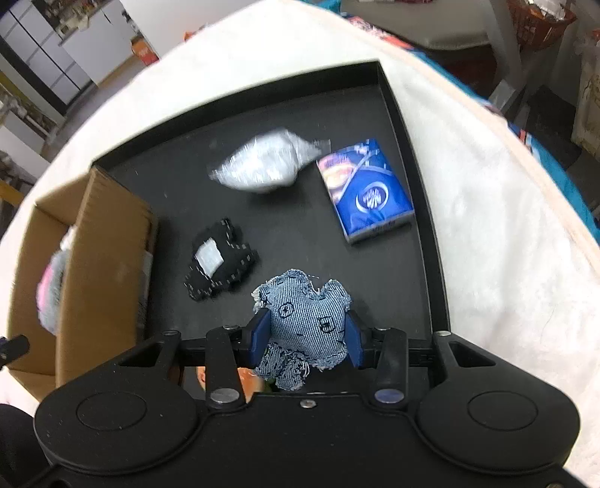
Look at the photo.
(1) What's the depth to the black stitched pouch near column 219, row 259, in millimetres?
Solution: 203mm, roughly.
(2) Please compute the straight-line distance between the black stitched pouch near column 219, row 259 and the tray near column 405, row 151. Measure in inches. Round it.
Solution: That's roughly 6in.
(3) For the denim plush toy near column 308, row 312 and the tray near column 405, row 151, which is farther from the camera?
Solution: The tray is deeper.
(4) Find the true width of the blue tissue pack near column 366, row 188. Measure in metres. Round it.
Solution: Approximately 0.05m.
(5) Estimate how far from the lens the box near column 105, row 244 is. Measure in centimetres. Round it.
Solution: The depth is 18cm.
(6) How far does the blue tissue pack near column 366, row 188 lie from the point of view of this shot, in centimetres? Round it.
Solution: Approximately 19cm.
